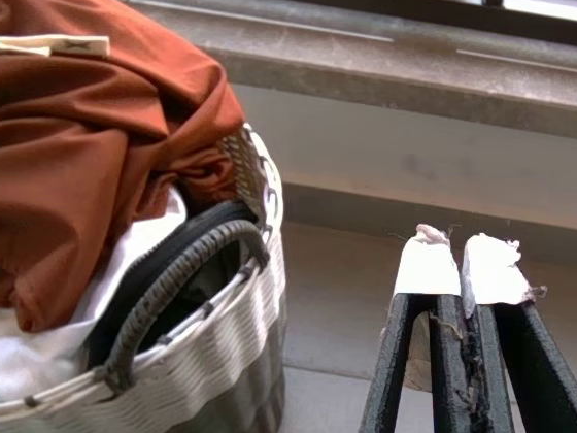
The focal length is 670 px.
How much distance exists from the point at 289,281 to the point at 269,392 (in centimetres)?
27.9

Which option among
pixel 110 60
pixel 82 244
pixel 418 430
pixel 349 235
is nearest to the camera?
pixel 82 244

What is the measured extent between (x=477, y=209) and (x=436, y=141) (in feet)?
0.41

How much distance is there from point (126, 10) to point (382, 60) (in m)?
0.32

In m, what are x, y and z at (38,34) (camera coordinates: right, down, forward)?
(-0.170, -0.125, 0.516)

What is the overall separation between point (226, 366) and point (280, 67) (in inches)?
15.83

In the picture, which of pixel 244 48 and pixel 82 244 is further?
pixel 244 48

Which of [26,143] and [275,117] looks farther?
[275,117]

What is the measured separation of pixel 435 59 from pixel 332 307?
13.58 inches

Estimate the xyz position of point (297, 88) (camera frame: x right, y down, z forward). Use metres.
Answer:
(0.015, -0.150, 0.815)

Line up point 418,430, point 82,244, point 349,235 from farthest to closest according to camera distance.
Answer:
point 349,235, point 418,430, point 82,244

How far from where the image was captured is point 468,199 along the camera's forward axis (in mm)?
897

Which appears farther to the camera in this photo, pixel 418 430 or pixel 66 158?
pixel 418 430

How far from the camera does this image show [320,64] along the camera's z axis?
2.598ft

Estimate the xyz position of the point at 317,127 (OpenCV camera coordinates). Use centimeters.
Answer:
(4.2, -11.3, 87.4)

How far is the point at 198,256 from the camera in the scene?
41.4cm

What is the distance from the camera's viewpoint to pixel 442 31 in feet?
2.64

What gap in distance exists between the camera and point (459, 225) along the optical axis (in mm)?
924

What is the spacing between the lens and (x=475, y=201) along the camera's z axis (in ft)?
2.93

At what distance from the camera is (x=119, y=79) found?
1.661ft

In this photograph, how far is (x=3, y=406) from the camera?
432 mm

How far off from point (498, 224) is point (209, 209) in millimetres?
510

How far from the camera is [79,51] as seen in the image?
0.51 metres
